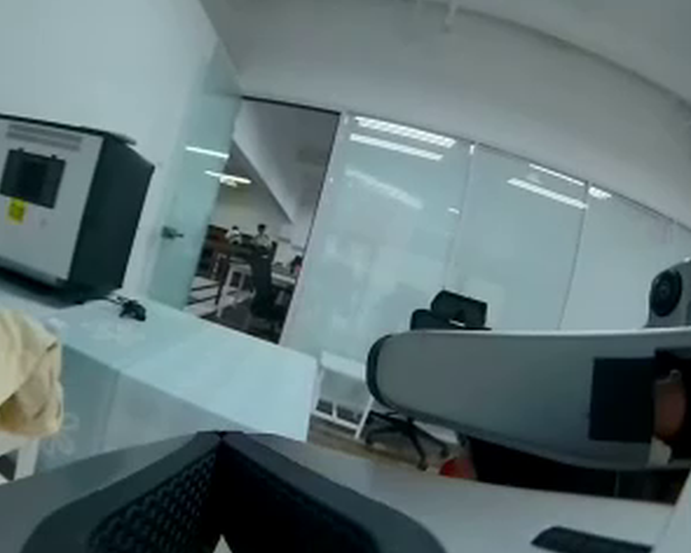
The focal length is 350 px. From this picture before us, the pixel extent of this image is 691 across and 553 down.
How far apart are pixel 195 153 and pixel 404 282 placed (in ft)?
6.103

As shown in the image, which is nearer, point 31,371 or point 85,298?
point 31,371

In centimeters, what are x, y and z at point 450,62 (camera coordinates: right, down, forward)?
(94.6, -169.3, 272.9)

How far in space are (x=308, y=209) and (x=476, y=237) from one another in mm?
1417

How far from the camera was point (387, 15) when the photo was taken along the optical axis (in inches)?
105.60

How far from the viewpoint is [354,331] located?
9.589ft

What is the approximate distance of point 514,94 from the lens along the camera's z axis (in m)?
2.775

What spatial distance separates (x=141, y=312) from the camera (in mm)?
916

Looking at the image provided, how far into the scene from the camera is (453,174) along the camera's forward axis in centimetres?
287.8

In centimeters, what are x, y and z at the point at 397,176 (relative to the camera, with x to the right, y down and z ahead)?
(42.9, -77.9, 286.5)

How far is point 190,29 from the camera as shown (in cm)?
175.9

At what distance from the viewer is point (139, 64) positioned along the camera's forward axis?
138.2cm

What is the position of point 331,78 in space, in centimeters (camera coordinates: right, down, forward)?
(-3.6, -159.5, 269.9)

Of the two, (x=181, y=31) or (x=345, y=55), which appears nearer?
(x=181, y=31)

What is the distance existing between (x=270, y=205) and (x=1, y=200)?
266.5cm

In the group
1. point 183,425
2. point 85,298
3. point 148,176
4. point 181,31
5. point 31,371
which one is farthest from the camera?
point 181,31

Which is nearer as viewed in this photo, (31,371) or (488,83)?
(31,371)

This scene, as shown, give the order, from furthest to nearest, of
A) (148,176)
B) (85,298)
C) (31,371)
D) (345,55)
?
(345,55)
(148,176)
(85,298)
(31,371)

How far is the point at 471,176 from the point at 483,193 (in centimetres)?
15.7

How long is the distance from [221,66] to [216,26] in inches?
14.14

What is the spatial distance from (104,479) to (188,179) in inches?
97.75

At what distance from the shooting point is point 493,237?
291.1cm

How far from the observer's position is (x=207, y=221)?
2.695 metres
